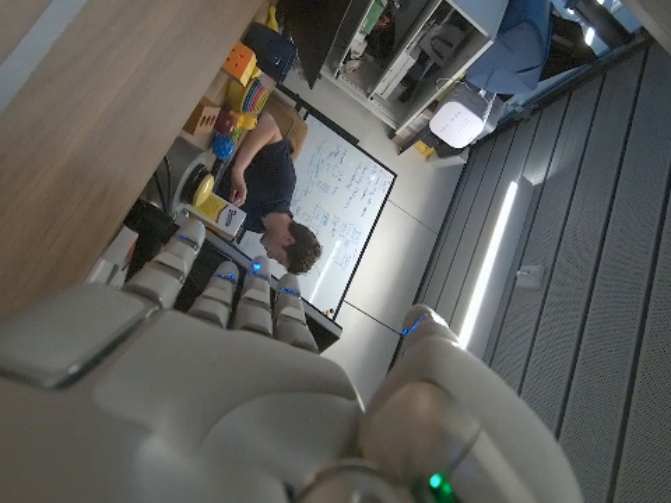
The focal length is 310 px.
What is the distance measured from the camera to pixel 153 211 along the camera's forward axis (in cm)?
45.0

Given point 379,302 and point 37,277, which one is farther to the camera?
point 379,302

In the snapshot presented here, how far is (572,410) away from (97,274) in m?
1.60

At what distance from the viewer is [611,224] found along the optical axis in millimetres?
1466

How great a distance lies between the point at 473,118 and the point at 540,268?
3.040ft

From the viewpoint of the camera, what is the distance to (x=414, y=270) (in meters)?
2.57

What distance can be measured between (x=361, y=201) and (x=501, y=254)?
89.8 centimetres

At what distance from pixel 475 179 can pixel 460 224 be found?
1.275 ft

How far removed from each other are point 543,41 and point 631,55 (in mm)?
644

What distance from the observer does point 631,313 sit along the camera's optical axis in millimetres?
1240

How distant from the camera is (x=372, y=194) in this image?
7.178 ft

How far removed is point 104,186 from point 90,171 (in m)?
0.04

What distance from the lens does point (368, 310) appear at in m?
2.39

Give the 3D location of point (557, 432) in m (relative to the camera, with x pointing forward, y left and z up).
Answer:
(1.260, -0.866, -0.660)

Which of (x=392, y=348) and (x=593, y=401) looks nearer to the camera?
(x=593, y=401)

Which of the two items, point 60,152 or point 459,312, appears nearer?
point 60,152

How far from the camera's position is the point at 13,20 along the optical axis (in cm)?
16.1

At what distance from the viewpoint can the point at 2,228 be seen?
0.713 ft

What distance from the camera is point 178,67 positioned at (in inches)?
13.71

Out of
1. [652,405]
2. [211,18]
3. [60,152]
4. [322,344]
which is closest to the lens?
[60,152]

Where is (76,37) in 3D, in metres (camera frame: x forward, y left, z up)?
(0.203, 0.177, 0.135)

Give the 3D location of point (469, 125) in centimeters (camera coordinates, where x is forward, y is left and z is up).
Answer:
(203.3, -83.6, 73.6)

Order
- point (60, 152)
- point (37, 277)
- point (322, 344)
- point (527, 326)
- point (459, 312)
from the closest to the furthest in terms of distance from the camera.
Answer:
point (60, 152), point (37, 277), point (322, 344), point (527, 326), point (459, 312)
